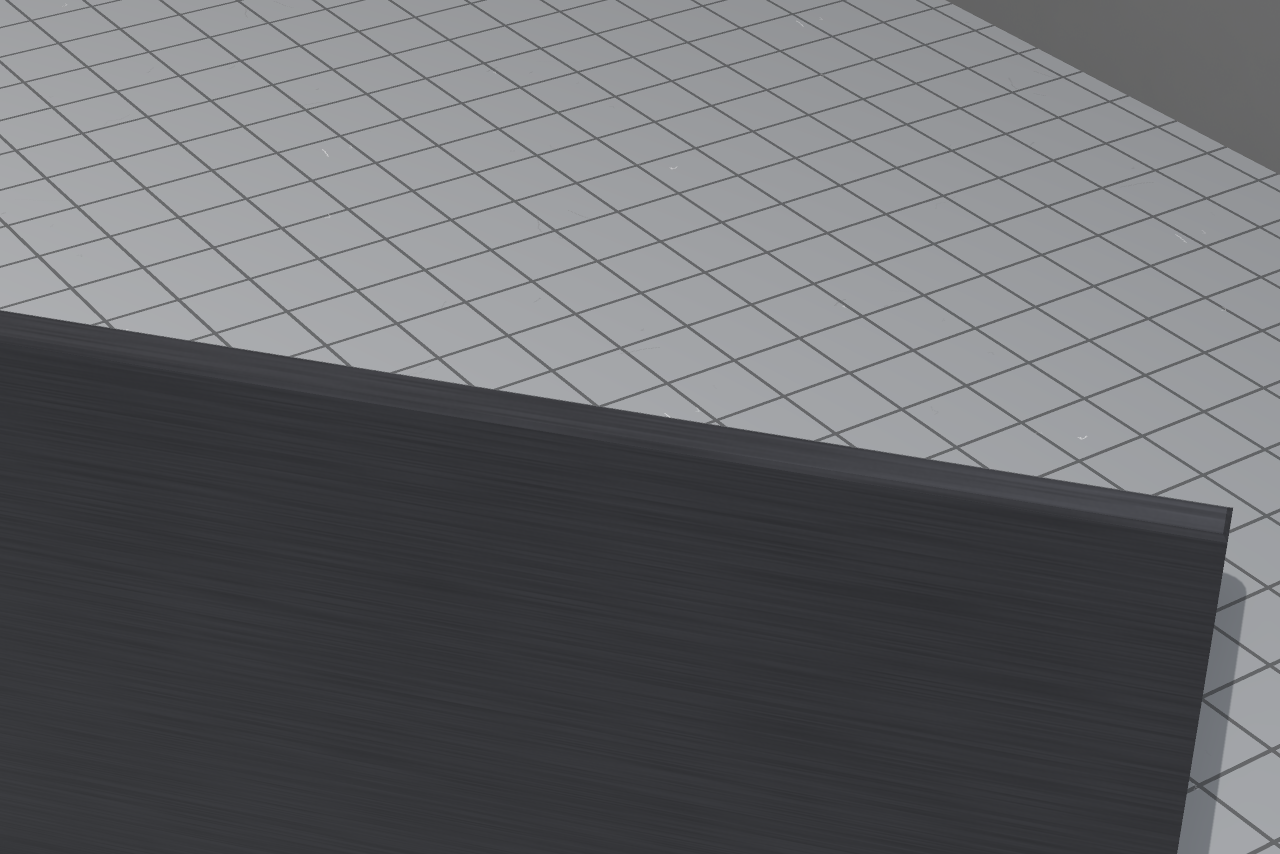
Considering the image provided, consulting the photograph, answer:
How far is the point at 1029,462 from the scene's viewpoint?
2.856 ft

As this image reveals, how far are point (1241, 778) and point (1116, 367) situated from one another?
0.218 metres

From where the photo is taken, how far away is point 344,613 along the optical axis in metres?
0.553

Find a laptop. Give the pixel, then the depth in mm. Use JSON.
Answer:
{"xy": [559, 625], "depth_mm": 536}

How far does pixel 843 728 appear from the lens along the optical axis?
53.7 cm

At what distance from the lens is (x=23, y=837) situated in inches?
26.13

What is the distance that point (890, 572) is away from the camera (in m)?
0.496

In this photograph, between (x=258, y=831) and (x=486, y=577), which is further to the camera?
(x=258, y=831)

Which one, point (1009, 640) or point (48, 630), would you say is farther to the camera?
point (48, 630)

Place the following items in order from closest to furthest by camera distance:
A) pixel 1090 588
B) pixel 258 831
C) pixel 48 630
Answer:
pixel 1090 588 < pixel 48 630 < pixel 258 831

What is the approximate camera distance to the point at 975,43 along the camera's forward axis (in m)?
1.148

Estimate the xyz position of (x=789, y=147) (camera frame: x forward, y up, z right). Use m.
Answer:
(1.060, 0.109, 0.058)

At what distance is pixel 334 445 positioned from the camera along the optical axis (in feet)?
1.678

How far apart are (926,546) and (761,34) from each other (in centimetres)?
69.0

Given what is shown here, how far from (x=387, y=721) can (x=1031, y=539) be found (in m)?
0.165

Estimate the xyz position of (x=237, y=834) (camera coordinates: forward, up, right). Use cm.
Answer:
(63.4, -9.5, -9.4)

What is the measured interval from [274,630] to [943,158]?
547mm

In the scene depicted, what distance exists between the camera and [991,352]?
929 millimetres
